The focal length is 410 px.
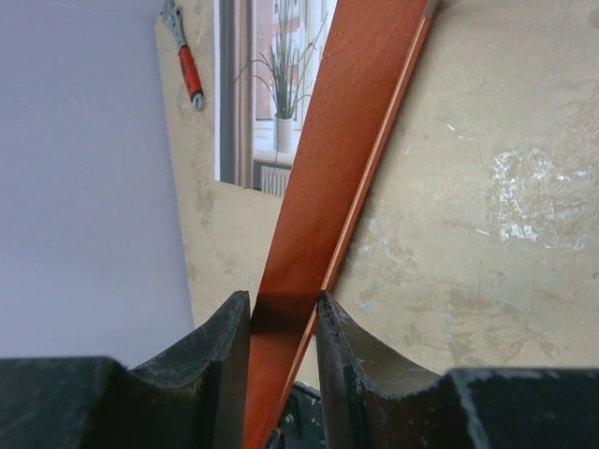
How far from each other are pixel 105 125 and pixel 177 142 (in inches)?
5.84

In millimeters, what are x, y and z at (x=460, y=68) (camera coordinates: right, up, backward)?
(141, 137, -360)

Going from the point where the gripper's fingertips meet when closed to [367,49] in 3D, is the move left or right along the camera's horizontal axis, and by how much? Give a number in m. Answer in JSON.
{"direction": "right", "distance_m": 0.024}

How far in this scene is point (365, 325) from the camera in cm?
49.2

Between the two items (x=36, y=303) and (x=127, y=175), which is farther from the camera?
(x=127, y=175)

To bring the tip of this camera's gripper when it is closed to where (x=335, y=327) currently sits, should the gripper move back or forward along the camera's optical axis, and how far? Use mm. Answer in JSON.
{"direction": "back", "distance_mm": 44}

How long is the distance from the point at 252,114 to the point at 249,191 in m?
0.12

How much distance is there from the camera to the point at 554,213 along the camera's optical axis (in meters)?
0.32

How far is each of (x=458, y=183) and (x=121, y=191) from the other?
705 mm

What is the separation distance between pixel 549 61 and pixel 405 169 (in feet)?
0.50

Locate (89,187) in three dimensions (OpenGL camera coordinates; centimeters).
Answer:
(-42.7, 7.5, -81.1)

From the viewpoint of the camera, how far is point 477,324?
376 millimetres

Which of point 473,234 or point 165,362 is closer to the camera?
point 165,362

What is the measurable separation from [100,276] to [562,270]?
794 millimetres

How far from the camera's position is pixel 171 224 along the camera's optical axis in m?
0.91

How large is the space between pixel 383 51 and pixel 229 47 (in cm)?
59.7

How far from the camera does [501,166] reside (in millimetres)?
343

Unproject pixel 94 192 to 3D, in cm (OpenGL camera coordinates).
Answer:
(-41.8, 6.6, -81.7)

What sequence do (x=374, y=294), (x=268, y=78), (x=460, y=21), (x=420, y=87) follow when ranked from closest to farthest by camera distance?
(x=460, y=21)
(x=420, y=87)
(x=374, y=294)
(x=268, y=78)

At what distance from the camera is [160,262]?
895 mm

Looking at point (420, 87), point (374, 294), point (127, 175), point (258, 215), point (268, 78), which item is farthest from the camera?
point (127, 175)

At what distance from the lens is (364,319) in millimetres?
493

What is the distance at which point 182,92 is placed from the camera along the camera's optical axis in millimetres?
818

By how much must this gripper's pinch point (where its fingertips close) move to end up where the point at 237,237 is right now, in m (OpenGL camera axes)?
(-0.105, 0.006, -0.567)

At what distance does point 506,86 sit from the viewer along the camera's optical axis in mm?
332

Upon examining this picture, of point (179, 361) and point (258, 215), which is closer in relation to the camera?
point (179, 361)

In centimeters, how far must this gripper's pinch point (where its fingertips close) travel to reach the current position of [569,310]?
27.5
